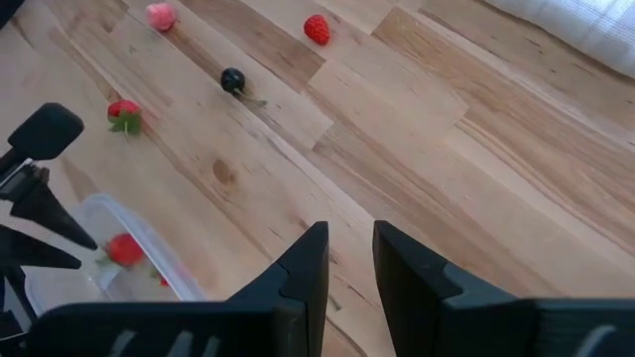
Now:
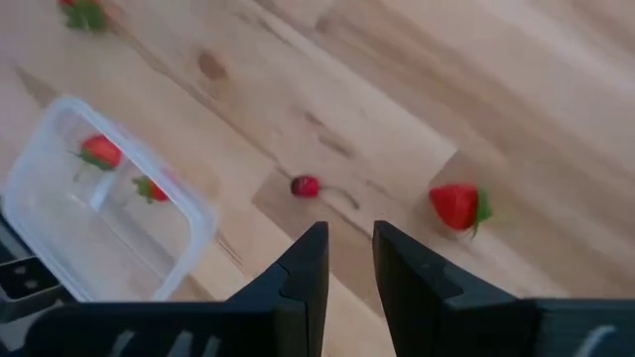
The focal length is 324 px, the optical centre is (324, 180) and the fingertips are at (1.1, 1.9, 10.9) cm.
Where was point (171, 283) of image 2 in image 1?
out of view
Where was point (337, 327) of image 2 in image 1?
out of view
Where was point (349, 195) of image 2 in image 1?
[333, 299]
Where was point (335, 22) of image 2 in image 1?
[329, 148]
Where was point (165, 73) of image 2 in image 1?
[185, 175]
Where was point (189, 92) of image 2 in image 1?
[203, 193]
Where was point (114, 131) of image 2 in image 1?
[133, 223]
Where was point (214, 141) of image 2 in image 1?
[219, 237]
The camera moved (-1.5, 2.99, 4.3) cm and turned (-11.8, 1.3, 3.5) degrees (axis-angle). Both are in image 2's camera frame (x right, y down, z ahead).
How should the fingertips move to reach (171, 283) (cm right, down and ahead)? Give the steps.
Match in image 1: out of view, so can't triangulate
Estimated depth ≈ 28.5 cm
Right of the camera = (x − centre x) × depth / focal length = (171 − 324) × 28.5 / 324 = -13.5 cm
Down from the camera = (y − centre y) × depth / focal length = (283 − 180) × 28.5 / 324 = 9.1 cm
From the fingertips = (right, down, depth) − fingertips = (-13.5, 9.1, 28.5) − (1.1, 1.9, 10.9) = (-14.6, 7.2, 17.6) cm
If I closed now, would that point be between the fingertips? no
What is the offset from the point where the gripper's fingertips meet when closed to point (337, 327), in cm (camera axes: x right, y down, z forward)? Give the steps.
Match in image 1: out of view, so can't triangulate
Estimated depth ≈ 25.5 cm
Right of the camera ≈ 1.1 cm
Down from the camera ≈ 11.7 cm
From the fingertips = (right, down, depth) − fingertips = (1.1, 11.7, 25.5) − (1.1, 1.9, 10.9) = (0.0, 9.8, 14.6) cm
If I closed now, would that point be between the fingertips? no
